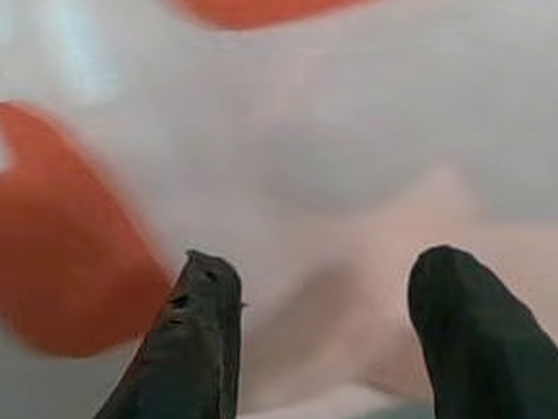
How do pixel <273, 298> and the pillow at <261, 35> compare, which is closer to the camera? -> pillow at <261, 35>
Ranking pixel <215, 338> and pixel <234, 217> by distance from the camera, which comes out farther? -> pixel <234, 217>
camera to pixel <408, 186> distance pls
(Unit: meters) Digits only. -> 0.126
What depth would a depth sensor at the camera report for pixel <141, 105>? (Unit: meters) Digits only. -> 0.123
is the camera less than 0.2 m away from pixel <68, 192>
True or false? -> true
Please report the distance between the lens and pixel <213, 51>. (Unit: meters) Digits only. -> 0.118
